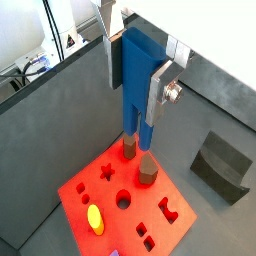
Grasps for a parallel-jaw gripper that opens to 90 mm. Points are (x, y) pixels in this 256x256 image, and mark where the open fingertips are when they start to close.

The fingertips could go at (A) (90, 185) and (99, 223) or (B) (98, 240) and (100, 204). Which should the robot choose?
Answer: B

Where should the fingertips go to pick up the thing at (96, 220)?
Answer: [[86, 227], [106, 215]]

